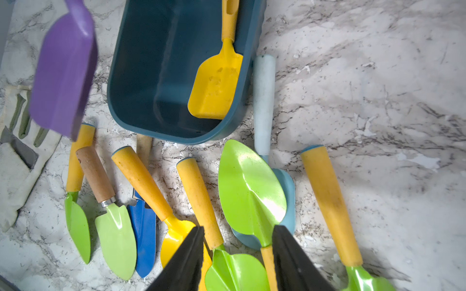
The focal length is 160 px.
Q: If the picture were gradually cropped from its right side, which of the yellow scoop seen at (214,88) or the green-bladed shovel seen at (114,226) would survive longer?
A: the green-bladed shovel
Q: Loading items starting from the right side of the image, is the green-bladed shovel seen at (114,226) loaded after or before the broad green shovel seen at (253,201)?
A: after
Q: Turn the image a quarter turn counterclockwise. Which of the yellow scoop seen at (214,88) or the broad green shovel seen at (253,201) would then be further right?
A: the broad green shovel
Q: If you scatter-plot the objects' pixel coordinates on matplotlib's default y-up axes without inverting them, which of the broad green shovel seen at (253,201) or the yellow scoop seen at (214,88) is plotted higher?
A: the broad green shovel
